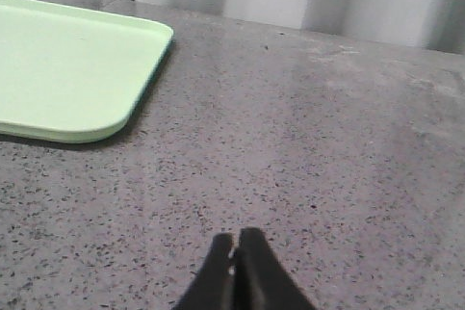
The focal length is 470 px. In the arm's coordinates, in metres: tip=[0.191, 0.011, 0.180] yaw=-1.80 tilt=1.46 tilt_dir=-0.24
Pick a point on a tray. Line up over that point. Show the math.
Tray: pixel (21, 66)
Spot straight below the gripper: below the picture
Gap right in the picture ≈ -0.170 m
Gap up in the picture ≈ 0.277 m
Picture right, in the arm's axes = (cos(yaw), sin(yaw)) = (cos(-1.80), sin(-1.80)) = (-0.227, -0.974)
Picture up, in the arm's axes = (-sin(yaw), cos(yaw)) = (0.974, -0.227)
Move = gap right × picture right + gap up × picture up = -0.170 × (-0.227, -0.974) + 0.277 × (0.974, -0.227) = (0.308, 0.103) m
Target = tip + move = (0.191, 0.011) + (0.308, 0.103) = (0.499, 0.114) m
Distance to move = √(0.308² + 0.103²) = 0.325 m
Lined up before moving (within 0.02 m)? 0.325 ≥ 0.02, so no
